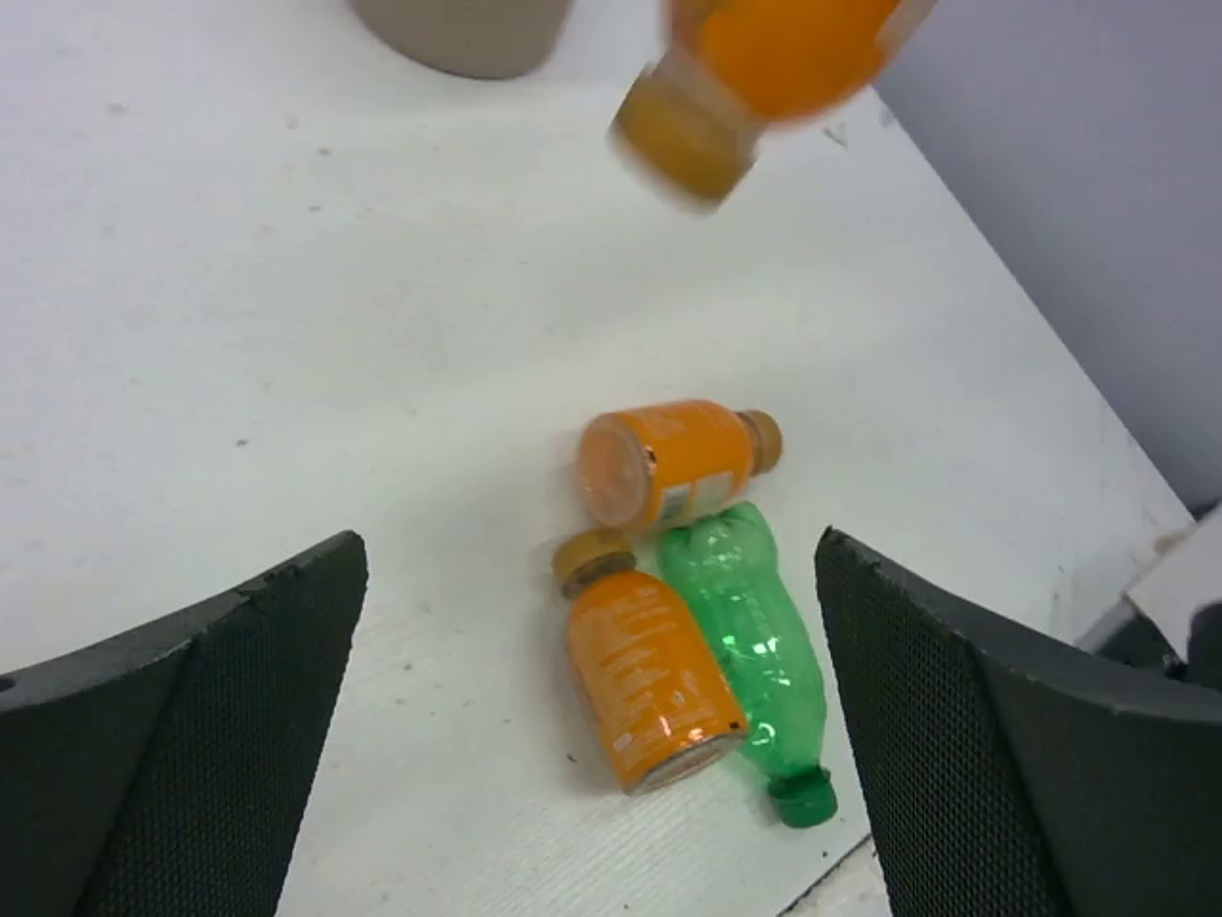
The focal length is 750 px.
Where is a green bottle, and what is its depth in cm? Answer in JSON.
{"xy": [718, 562], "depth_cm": 36.6}
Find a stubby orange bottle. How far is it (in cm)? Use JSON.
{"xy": [749, 67], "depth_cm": 18.0}
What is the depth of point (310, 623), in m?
0.127
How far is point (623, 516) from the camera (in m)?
0.378
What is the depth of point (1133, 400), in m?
0.662
